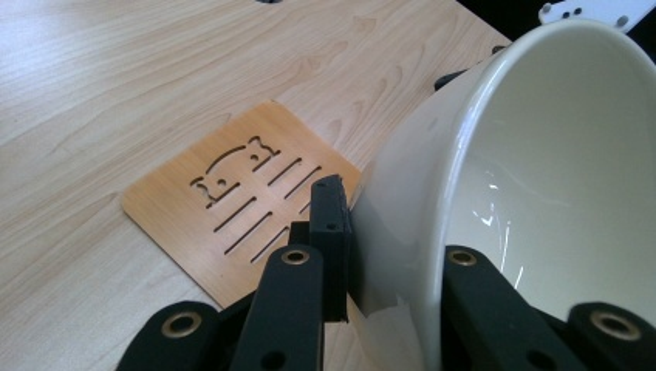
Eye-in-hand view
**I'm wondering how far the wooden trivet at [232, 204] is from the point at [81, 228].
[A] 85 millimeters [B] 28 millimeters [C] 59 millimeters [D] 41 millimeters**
[A]

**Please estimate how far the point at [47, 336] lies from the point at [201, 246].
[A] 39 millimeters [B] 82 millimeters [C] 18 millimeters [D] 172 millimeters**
[B]

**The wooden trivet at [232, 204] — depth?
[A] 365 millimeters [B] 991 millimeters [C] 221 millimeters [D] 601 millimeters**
[C]

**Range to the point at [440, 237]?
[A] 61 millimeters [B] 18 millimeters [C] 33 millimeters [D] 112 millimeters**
[A]

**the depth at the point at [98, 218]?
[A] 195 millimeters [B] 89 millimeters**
[A]

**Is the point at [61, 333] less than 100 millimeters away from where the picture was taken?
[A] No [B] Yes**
[A]

